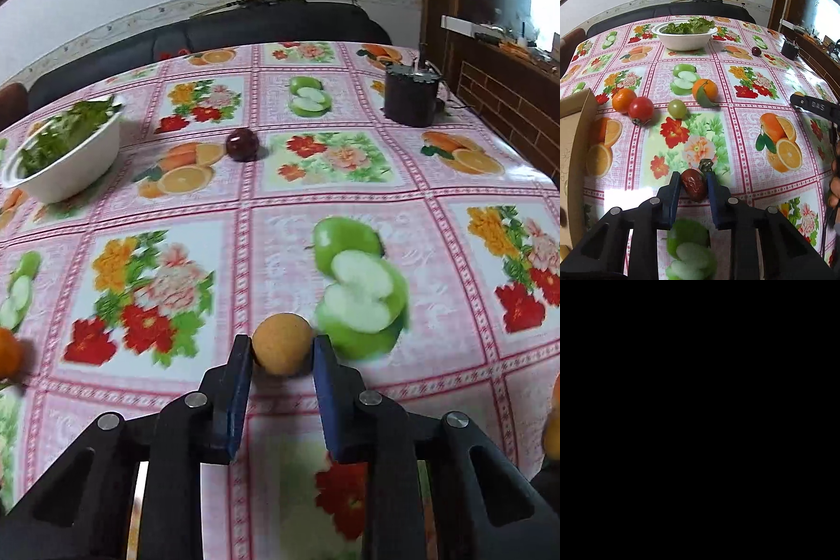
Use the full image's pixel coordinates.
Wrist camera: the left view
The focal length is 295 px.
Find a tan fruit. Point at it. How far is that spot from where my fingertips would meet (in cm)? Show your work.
Where the fingertips would meet: at (282, 349), depth ≈ 12.9 cm
Tan fruit: at (282, 343), depth ≈ 11.0 cm
Ahead = object depth - fingertip depth = 11.0 - 12.9 = -1.9 cm
Right of the fingertips ≈ 0.0 cm
Down from the fingertips ≈ -0.8 cm
Total distance = √(ahead² + right² + down²) = √((-1.9)² + 0.0² + (-0.8)²) = 2.1 cm
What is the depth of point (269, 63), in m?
0.310
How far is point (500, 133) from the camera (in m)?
0.651
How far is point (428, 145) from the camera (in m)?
0.222
